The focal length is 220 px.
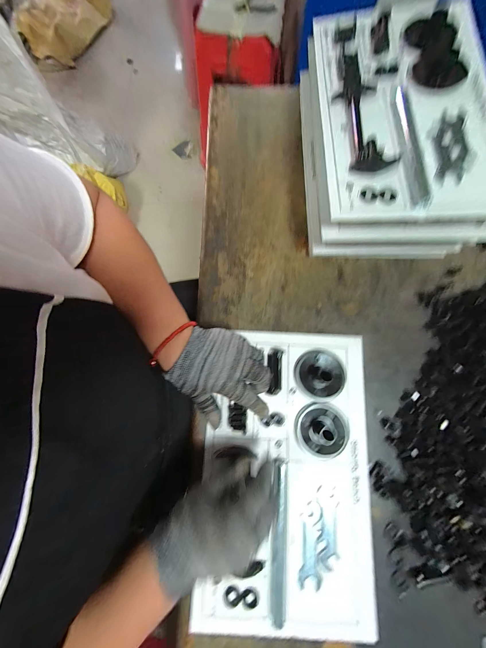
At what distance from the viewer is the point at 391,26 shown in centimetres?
32.4

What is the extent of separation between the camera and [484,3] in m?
0.735

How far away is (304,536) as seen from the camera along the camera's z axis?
289 millimetres

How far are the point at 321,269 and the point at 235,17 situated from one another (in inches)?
47.76

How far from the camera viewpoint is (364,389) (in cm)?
32.6

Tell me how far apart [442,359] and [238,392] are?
1.010ft

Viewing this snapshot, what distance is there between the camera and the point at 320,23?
1.129ft

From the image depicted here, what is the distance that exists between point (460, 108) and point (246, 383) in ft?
1.468

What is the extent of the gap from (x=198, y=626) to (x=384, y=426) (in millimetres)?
342

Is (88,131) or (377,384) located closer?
(377,384)

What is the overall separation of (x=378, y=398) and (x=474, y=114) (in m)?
0.398

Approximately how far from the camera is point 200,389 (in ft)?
0.814

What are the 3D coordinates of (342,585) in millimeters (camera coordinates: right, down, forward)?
(126, 329, 275)

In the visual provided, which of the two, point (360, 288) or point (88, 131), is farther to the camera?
point (88, 131)

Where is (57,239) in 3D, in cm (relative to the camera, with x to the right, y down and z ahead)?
(-16.8, -7.6, 19.7)

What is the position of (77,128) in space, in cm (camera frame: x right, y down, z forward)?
(-71.8, -84.6, 94.7)

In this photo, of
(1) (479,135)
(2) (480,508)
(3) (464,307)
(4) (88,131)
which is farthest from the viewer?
(4) (88,131)

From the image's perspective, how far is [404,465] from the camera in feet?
0.983

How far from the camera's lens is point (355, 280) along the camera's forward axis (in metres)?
0.359

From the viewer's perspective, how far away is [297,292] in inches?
14.06

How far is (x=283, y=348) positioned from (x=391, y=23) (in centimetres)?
50.8

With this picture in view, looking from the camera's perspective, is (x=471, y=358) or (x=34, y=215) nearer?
(x=34, y=215)

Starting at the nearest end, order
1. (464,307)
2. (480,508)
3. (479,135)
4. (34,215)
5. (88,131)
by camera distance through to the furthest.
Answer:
(34,215) → (480,508) → (479,135) → (464,307) → (88,131)
